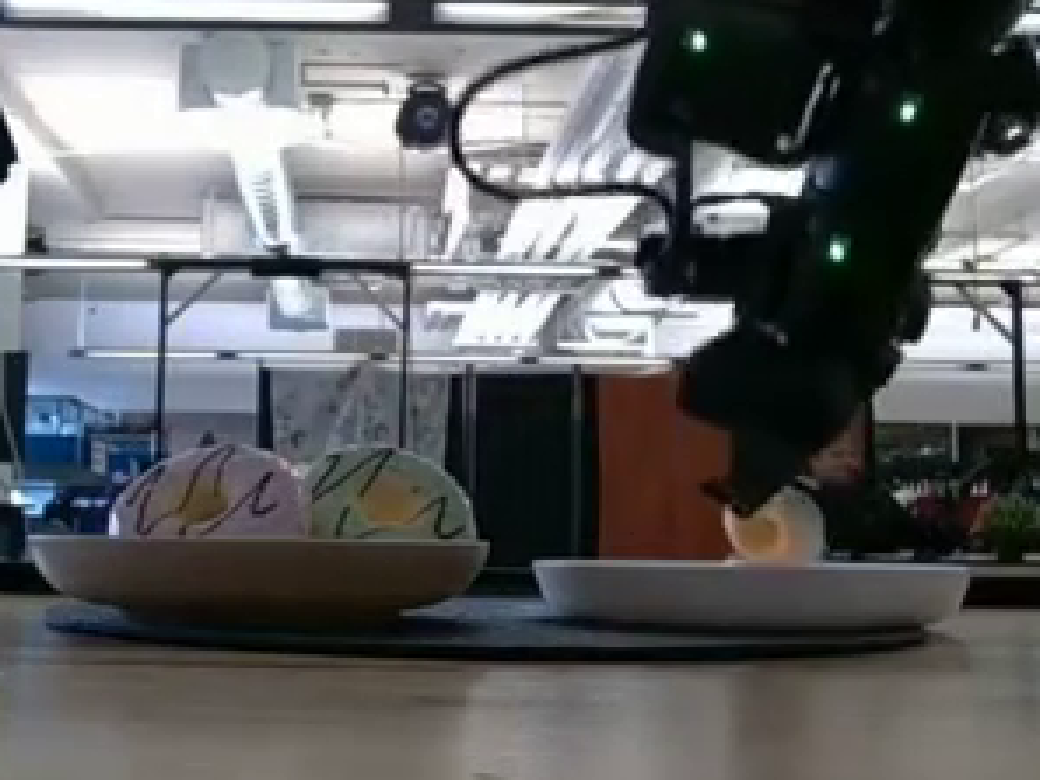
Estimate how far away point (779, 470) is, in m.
0.51
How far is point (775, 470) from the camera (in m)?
0.51
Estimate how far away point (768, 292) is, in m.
0.48
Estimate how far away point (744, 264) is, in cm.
48.6
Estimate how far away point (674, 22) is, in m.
0.46
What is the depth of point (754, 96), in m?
0.45
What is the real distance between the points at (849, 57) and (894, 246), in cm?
7.5
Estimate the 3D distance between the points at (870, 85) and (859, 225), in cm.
5.3
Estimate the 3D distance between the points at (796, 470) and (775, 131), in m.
0.15
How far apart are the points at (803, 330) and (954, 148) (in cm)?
8.8
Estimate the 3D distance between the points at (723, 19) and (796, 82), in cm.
3.8
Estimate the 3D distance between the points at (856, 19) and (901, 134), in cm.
5.5
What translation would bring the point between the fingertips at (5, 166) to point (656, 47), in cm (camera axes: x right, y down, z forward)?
23.4, -6.9, 9.0
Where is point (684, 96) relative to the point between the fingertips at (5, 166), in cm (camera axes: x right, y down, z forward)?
24.6, -4.9, 9.1
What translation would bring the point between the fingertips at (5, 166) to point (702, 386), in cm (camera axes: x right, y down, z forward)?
24.7, 6.8, 7.3
